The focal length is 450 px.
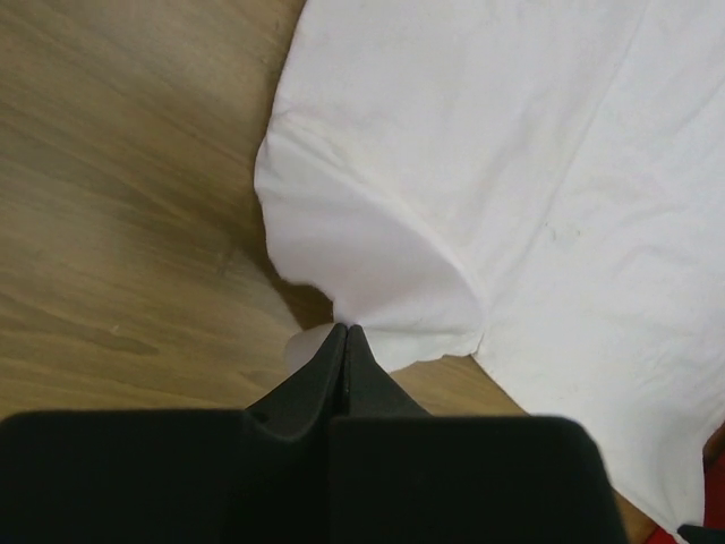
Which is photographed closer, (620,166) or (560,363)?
(620,166)

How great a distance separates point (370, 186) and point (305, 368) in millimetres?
156

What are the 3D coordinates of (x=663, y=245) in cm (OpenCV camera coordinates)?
(25.3, -2.7, 37.2)

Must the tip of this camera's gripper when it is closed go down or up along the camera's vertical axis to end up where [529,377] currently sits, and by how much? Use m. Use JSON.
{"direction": "down", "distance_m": 0.065}

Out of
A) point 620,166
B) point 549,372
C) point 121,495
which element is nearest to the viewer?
point 121,495

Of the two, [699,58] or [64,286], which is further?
[699,58]

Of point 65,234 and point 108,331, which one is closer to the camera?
point 65,234

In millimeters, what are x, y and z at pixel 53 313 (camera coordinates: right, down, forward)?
(-155, 18, 218)

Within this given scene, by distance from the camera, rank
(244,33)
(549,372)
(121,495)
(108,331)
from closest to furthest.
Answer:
1. (121,495)
2. (244,33)
3. (108,331)
4. (549,372)

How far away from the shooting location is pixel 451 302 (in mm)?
244

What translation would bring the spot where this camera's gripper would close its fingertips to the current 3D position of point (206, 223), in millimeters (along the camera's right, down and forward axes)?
(-76, -47, 81)

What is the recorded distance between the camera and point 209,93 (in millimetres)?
209

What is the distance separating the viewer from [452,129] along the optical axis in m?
0.26

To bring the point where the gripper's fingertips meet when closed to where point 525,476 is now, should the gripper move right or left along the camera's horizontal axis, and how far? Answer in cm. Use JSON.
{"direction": "right", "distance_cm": 1.8}

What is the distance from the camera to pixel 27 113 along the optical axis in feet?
0.61

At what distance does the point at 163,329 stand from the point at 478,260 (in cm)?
19.8

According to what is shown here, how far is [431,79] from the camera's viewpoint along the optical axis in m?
0.24

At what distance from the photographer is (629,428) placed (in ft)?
1.50

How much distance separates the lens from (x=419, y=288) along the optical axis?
242 mm

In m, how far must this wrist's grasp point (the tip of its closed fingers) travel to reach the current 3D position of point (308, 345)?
0.12

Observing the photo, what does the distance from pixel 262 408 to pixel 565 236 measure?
0.30 m

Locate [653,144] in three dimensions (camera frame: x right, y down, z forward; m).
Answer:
(0.213, -0.099, 0.326)

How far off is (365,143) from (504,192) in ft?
0.34

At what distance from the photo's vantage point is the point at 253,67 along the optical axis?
0.696 ft

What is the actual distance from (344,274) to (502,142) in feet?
0.43

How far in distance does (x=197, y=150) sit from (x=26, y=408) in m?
0.16

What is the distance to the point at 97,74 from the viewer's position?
0.19m
